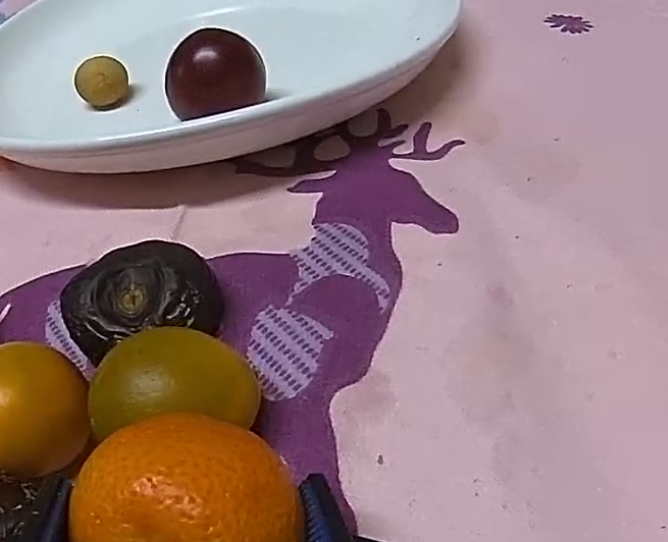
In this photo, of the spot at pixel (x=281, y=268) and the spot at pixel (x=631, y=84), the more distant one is the spot at pixel (x=631, y=84).
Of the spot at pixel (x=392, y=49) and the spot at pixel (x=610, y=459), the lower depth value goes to the spot at pixel (x=610, y=459).
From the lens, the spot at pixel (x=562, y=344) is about seventeen centimetres away.
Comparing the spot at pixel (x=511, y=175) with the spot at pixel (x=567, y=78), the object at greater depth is the spot at pixel (x=567, y=78).
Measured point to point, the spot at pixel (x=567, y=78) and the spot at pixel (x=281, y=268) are seventeen centimetres apart.
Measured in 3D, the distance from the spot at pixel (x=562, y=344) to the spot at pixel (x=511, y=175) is seven centimetres.
